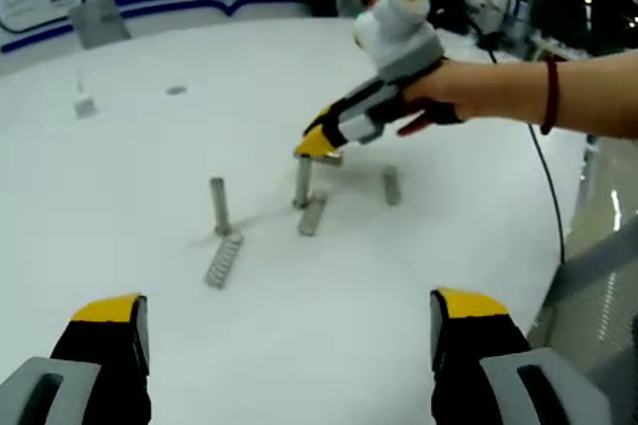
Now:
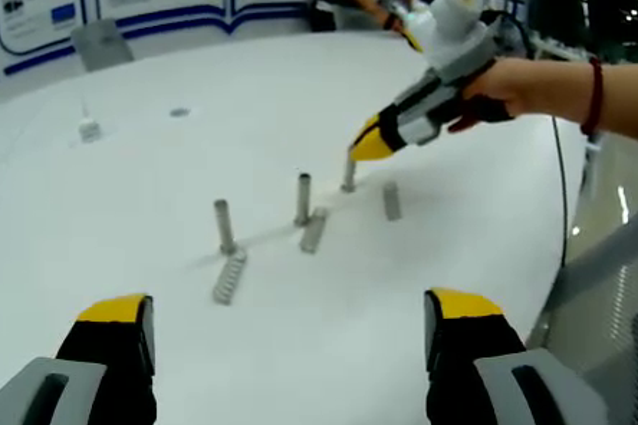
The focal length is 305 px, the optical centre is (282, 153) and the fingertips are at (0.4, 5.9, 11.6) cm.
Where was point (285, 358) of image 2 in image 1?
[282, 346]
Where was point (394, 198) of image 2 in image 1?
[394, 184]
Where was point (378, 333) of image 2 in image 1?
[377, 323]
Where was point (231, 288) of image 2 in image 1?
[225, 271]
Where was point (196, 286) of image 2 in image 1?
[190, 269]
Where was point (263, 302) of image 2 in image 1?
[260, 286]
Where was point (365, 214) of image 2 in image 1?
[364, 199]
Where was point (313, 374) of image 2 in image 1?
[311, 363]
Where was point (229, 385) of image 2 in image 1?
[224, 374]
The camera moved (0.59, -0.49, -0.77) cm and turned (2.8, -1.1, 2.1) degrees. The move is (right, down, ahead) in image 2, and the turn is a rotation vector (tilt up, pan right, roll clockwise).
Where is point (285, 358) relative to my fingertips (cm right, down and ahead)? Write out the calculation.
In image 1: (282, 346)
Lens distortion: large, but it mostly cancels out here
With the camera's turn undone = (282, 346) rotated by (-2.8, 1.1, -2.1) degrees = (296, 367)
Shift in x = 296 - 285 = 11 px
Pixels from centre = 296 - 282 = 14 px
Depth = (focal length * move right - pixels from centre * move ahead) / shift = (305 * 0.59 - 14 * (-0.77)) / 11 = (179.95 - (-10.78)) / 11 = 190.73 / 11 = 17.3 cm
Right of the camera ≈ 0.2 cm
Down from the camera ≈ 13.8 cm
Offset = (right, down, depth) - fingertips = (0.2, 13.8, 17.3) - (0.4, 5.9, 11.6) = (-0.2, 7.9, 5.7) cm
Between the fingers? no
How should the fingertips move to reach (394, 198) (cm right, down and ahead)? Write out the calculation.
In image 1: (394, 184)
Lens distortion: small
With the camera's turn undone = (394, 184) rotated by (-2.8, 1.1, -2.1) degrees = (403, 195)
Shift in x = 403 - 394 = 9 px, too small to triangulate
Estimated depth ≈ 32.7 cm
Right of the camera ≈ 12.7 cm
Down from the camera ≈ 5.1 cm
Offset = (right, down, depth) - fingertips = (12.7, 5.1, 32.7) - (0.4, 5.9, 11.6) = (12.3, -0.8, 21.1) cm
Between the fingers? no
